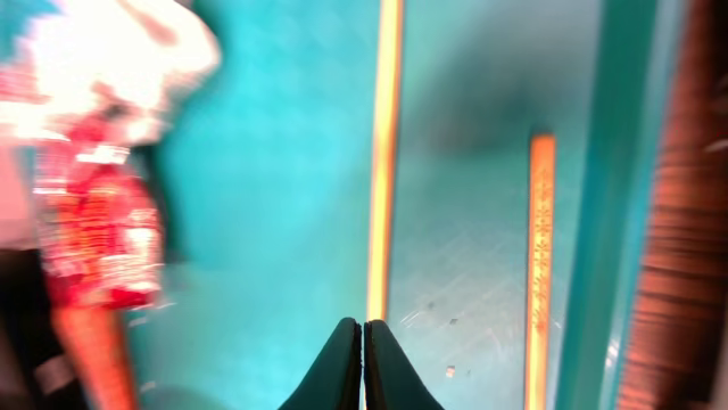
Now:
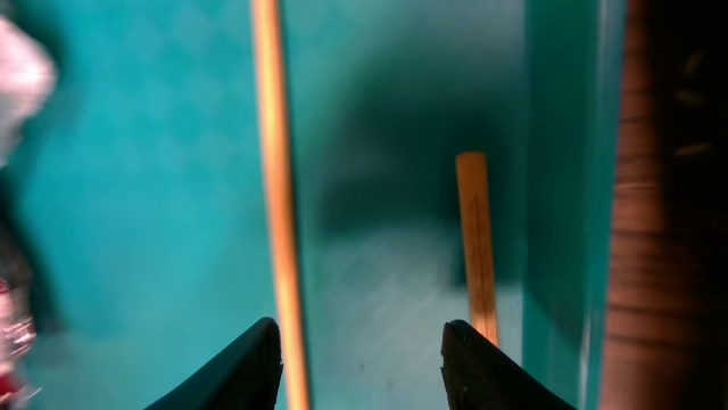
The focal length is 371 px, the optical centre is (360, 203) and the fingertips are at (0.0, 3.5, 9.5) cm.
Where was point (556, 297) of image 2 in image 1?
[601, 247]
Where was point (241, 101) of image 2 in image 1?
[359, 84]
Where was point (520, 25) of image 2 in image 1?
[595, 27]
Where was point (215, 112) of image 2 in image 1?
[337, 91]
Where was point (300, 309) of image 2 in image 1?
[388, 249]
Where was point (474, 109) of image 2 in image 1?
[551, 96]
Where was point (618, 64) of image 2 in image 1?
[670, 66]
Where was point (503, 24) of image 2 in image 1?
[581, 25]
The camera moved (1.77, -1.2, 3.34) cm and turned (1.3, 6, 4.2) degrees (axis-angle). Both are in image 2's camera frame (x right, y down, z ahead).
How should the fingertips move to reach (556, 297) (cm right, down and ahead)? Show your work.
Same point in image 1: (601, 247)
Lens distortion: small
With the camera's turn undone = (601, 247) rotated by (-1.3, -6, -4.2) degrees = (552, 237)
Parallax in y = 237 - 297 = -60 px
Pixels from centre = 237 - 203 = 34 px
Depth = (focal length · move down - pixels from centre · move ahead) / parallax = (371 · (-1.2) - 34 · 3.34) / (-60) = (-445.2 - 113.56) / (-60) = -558.76 / (-60) = 9.3 cm
Right of the camera = (x - centre x) · depth / focal length = (556 - 360) · 9.3 / 371 = 4.9 cm
Down from the camera = (y - centre y) · depth / focal length = (297 - 203) · 9.3 / 371 = 2.4 cm
From the fingertips = (right, down, depth) - fingertips = (4.9, 2.4, 9.3) - (0.0, 3.5, 9.5) = (4.9, -1.1, -0.2) cm
Between the fingers? maybe
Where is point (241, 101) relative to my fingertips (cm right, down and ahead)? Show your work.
Same point in image 1: (359, 84)
Lens distortion: small
With the camera's turn undone = (359, 84) rotated by (-1.3, -6, -4.2) degrees = (312, 94)
Parallax in x = 312 - 241 = 71 px
Pixels from centre = 312 - 360 = -48 px
Depth = (focal length · move right - pixels from centre · move ahead) / parallax = (371 · 1.77 - (-48) · 3.34) / 71 = (656.67 - (-160.32)) / 71 = 816.99 / 71 = 11.5 cm
Right of the camera = (x - centre x) · depth / focal length = (241 - 360) · 11.5 / 371 = -3.7 cm
Down from the camera = (y - centre y) · depth / focal length = (101 - 203) · 11.5 / 371 = -3.2 cm
From the fingertips = (right, down, depth) - fingertips = (-3.7, -3.2, 11.5) - (0.0, 3.5, 9.5) = (-3.7, -6.7, 2.0) cm
Between the fingers? no
